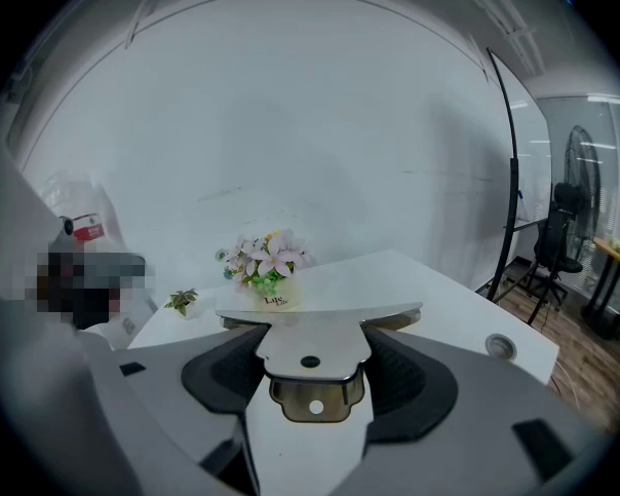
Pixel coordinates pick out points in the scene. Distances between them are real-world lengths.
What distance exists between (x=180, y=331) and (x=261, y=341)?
39.6cm

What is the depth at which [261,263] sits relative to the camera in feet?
0.849

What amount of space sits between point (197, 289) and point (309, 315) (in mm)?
635

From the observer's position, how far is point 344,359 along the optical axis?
0.244 feet

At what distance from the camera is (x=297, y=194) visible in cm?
52.0

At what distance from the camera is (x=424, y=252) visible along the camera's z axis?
0.709 meters

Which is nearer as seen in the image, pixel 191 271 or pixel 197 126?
pixel 197 126

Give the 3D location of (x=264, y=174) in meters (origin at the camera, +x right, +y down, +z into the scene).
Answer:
(-0.153, -0.246, 0.481)

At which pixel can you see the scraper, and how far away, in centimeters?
(309, 343), 8.9 centimeters

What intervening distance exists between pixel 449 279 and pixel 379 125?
0.603m

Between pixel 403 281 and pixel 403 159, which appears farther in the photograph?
pixel 403 159

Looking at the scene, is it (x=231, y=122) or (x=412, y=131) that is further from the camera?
(x=412, y=131)

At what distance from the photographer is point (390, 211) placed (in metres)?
0.602

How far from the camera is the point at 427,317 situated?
9.75 inches

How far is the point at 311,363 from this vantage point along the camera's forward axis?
0.074 metres

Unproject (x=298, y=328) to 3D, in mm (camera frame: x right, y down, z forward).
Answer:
(-9, 57, 103)

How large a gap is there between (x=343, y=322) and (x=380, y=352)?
0.110ft

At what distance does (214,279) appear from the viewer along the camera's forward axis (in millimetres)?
547
